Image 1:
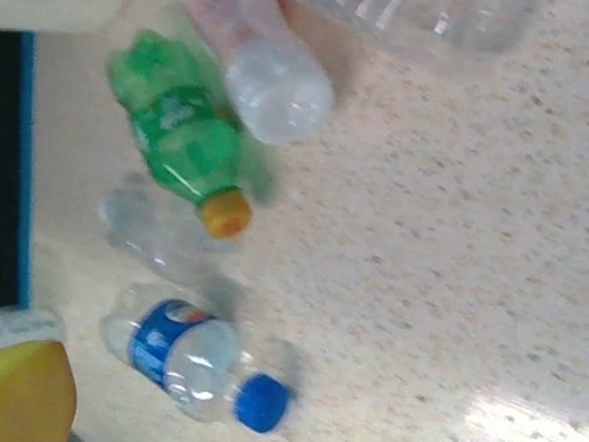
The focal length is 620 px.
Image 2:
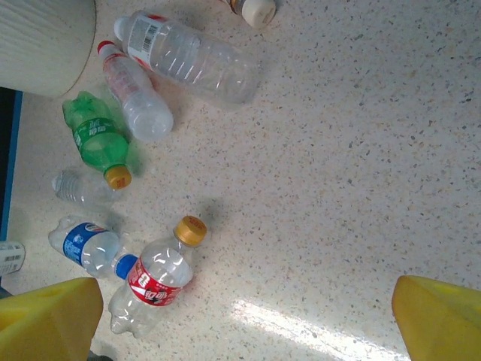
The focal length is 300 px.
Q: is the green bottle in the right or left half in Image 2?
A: left
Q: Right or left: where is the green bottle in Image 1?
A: left
